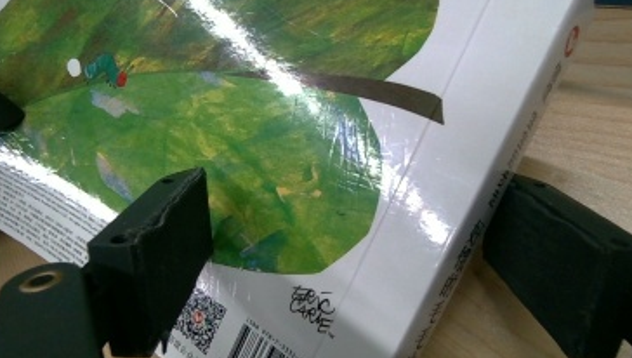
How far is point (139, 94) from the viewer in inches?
4.00

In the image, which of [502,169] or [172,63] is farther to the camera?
[172,63]

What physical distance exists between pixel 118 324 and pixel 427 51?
76mm

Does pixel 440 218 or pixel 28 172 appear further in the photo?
pixel 28 172

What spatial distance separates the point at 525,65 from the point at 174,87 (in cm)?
8.1

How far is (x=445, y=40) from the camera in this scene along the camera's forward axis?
0.076m

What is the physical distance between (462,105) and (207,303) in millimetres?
73

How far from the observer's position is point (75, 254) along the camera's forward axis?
0.343 ft

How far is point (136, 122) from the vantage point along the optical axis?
0.102 metres

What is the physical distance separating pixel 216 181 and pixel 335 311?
42 mm

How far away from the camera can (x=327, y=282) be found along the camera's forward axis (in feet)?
0.262

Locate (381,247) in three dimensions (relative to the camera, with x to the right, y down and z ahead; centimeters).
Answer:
(1.3, 1.4, 7.7)

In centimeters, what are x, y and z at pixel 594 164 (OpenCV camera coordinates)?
(8.0, -0.4, 10.7)

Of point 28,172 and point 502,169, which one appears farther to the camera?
point 28,172

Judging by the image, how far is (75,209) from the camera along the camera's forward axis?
10.5 centimetres

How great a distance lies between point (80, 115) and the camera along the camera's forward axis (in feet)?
0.354

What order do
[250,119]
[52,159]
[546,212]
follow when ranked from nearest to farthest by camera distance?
[546,212] → [250,119] → [52,159]

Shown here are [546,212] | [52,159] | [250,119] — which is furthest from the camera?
[52,159]

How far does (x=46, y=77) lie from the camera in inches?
4.76

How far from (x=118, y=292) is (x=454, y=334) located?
3.27 inches

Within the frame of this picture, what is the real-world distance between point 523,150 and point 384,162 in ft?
0.095

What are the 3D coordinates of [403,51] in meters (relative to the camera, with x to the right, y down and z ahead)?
(0.018, -0.027, 0.079)

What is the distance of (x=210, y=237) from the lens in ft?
0.289
